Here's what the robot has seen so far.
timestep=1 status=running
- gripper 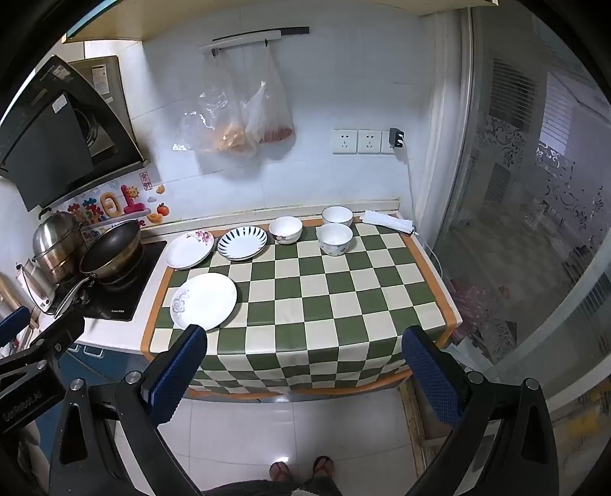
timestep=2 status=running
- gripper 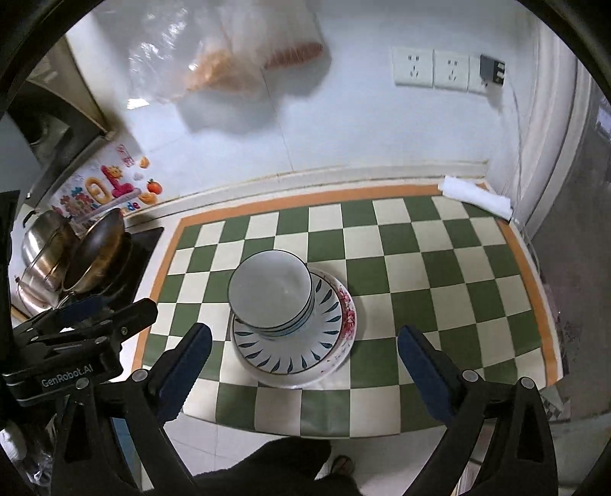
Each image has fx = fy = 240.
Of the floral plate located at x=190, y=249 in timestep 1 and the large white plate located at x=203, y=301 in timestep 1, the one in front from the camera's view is the large white plate.
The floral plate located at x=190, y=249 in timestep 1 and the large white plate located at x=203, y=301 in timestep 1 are 27.6 cm apart.
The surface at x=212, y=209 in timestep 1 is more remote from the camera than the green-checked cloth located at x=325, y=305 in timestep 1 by 26.6 cm.
